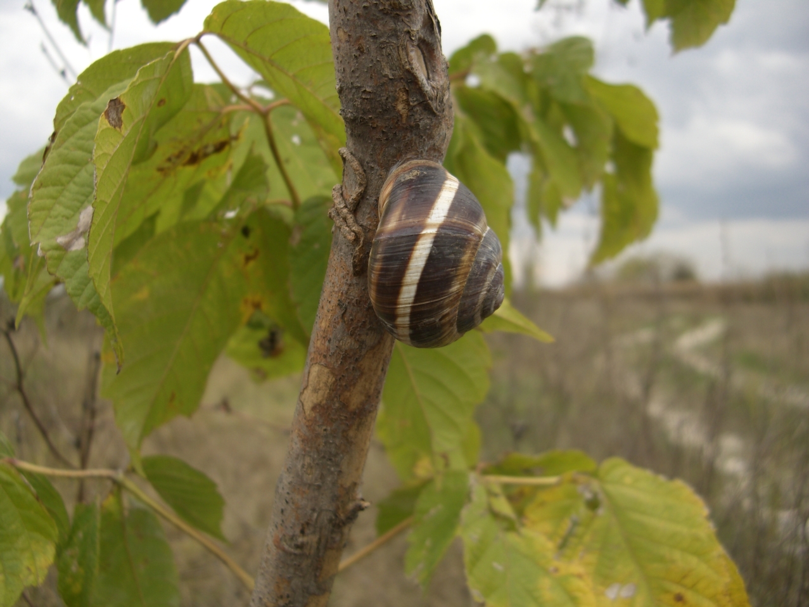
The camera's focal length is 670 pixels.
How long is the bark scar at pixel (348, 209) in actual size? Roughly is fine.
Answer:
2 centimeters.
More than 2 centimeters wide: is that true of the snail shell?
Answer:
Yes.
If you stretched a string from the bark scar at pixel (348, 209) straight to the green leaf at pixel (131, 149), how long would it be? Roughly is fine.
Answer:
4 centimeters.
